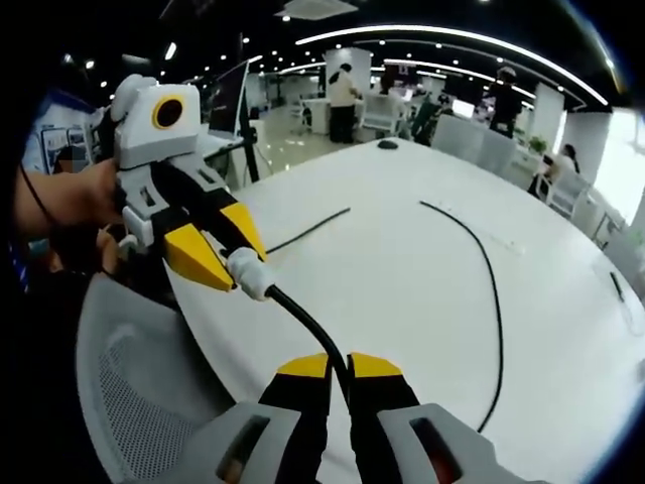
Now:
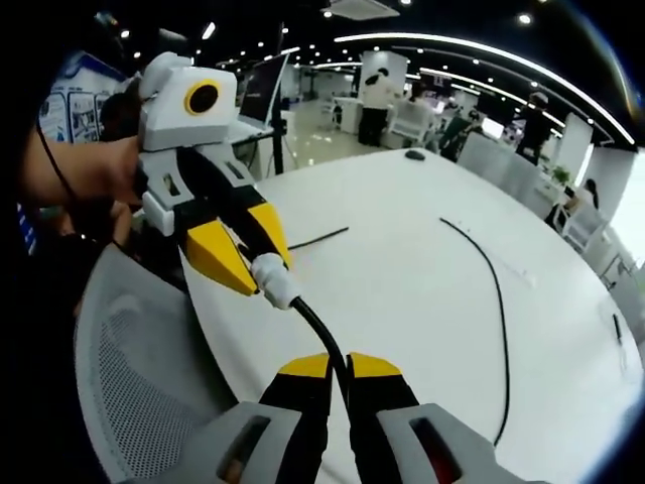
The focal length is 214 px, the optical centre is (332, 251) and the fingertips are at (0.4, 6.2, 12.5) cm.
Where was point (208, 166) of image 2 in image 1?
[180, 176]
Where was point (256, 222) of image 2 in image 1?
[229, 220]
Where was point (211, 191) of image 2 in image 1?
[185, 198]
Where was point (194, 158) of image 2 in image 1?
[167, 171]
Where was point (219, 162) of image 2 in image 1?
[190, 171]
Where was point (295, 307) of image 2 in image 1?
[274, 298]
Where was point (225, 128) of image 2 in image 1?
[193, 138]
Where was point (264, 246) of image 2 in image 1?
[238, 242]
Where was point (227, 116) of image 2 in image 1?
[193, 127]
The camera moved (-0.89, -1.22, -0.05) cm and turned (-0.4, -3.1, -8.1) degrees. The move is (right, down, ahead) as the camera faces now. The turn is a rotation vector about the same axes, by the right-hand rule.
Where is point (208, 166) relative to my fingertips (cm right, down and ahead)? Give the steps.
In image 1: (180, 176)
Lens distortion: too large to triangulate
Depth by eye ≈ 13.6 cm
Right of the camera ≈ -9.6 cm
Down from the camera ≈ -6.6 cm
Offset = (right, down, depth) - fingertips = (-9.6, -6.6, 13.6) - (0.4, 6.2, 12.5) = (-10.0, -12.8, 1.1) cm
Is that point where the fingertips would close? no
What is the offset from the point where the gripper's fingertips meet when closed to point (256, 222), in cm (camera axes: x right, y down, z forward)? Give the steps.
In image 1: (229, 220)
Lens distortion: too large to triangulate
Depth by eye ≈ 13.2 cm
Right of the camera ≈ -4.9 cm
Down from the camera ≈ -1.9 cm
Offset = (right, down, depth) - fingertips = (-4.9, -1.9, 13.2) - (0.4, 6.2, 12.5) = (-5.3, -8.1, 0.7) cm
Is that point where the fingertips would close? no
